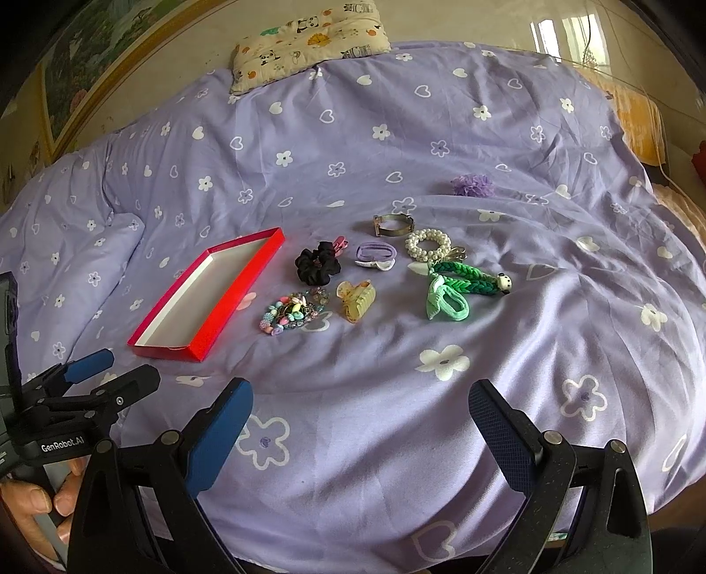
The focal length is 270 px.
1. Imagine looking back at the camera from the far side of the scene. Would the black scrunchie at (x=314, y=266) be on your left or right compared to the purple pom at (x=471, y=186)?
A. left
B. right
B
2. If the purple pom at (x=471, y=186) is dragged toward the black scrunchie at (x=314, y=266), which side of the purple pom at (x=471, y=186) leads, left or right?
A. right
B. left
B
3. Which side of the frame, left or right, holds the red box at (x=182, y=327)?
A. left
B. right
A
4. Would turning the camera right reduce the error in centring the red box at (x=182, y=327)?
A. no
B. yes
A
